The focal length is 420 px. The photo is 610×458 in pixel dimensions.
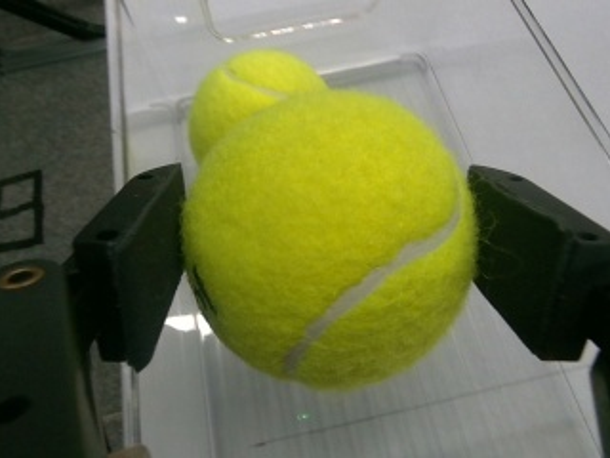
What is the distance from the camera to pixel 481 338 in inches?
7.21

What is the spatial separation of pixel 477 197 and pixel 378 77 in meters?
0.164

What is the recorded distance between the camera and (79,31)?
3.784ft

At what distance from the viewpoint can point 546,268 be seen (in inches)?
3.20

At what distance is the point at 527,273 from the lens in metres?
0.086

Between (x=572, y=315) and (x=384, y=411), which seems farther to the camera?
(x=384, y=411)

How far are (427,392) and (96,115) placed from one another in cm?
116.5

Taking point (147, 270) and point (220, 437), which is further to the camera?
point (220, 437)

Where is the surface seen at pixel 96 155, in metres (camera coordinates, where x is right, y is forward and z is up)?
(-0.534, 1.043, 0.188)

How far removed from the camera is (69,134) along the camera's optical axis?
42.05 inches

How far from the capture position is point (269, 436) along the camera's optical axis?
6.70 inches

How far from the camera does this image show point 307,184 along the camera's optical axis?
3.05 inches

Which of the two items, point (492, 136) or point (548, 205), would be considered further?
point (492, 136)

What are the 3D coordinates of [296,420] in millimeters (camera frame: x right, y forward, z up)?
(-4, 172, -80)

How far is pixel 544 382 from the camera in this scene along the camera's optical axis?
0.579 ft

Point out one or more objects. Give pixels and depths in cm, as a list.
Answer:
- fuzzy yellow-green tennis ball (332,233): 7.5 cm

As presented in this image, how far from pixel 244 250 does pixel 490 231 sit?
0.190 ft
